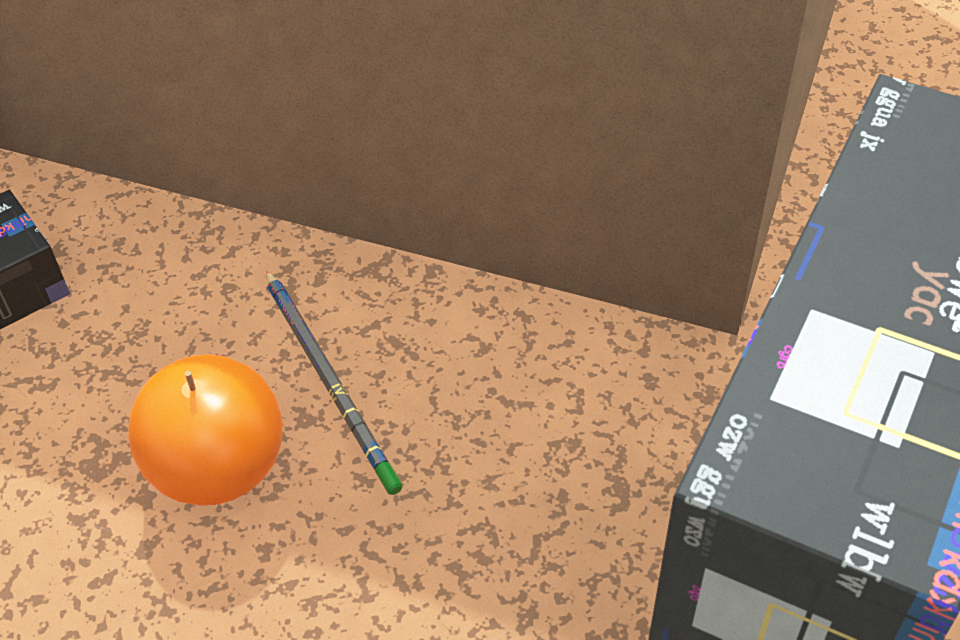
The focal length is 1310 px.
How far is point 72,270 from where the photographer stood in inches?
25.03

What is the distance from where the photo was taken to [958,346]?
12.67 inches

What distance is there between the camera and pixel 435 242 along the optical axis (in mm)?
626

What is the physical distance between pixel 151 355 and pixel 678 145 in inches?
10.16

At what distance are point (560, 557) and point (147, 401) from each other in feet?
0.582

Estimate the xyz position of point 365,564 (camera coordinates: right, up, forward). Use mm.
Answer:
(-47, -99, 531)

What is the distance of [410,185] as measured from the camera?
601mm

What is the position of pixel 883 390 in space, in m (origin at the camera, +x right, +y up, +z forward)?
(0.097, -0.017, 0.314)

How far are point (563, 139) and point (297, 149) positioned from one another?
136 millimetres

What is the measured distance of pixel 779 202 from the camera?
2.144ft

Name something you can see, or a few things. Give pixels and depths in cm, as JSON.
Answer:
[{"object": "pencil", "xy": [335, 387], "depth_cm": 57.9}]

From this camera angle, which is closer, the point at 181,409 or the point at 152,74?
the point at 181,409

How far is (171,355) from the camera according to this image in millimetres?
601

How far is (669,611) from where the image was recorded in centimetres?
33.8

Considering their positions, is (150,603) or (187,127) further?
(187,127)

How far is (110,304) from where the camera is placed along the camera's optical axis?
622 millimetres

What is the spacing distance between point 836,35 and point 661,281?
0.234 metres

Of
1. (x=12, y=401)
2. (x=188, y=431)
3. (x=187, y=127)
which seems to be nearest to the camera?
(x=188, y=431)
